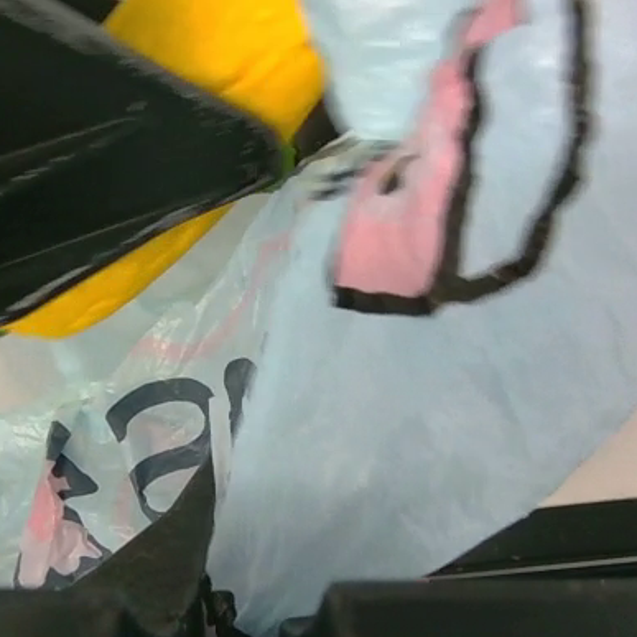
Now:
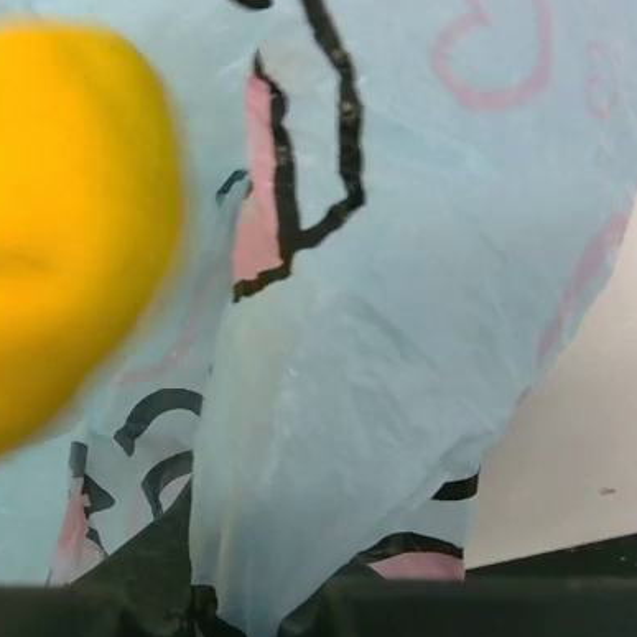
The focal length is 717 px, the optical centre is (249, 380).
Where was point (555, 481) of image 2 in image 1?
[633, 432]
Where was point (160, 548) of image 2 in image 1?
on the gripper
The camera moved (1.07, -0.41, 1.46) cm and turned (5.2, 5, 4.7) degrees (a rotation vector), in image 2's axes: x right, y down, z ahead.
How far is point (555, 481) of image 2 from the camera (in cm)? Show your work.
Same point in image 1: (633, 432)
Lens distortion: small
Without the rotation = (633, 432) rotated by (-5.2, -5, -4.7) degrees = (564, 466)
Shift in y = 466 - 481 = -15 px
Pixels from centre = 466 - 380 = 86 px
Depth = (focal length * move down - pixels from centre * move ahead) / shift = (717 * (-0.41) - 86 * 1.46) / (-15) = (-293.97 - 125.56) / (-15) = -419.53 / (-15) = 28.0 cm
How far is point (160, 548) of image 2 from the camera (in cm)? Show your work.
Same point in image 1: it moves with the camera, so can't triangulate
Depth ≈ 9.2 cm
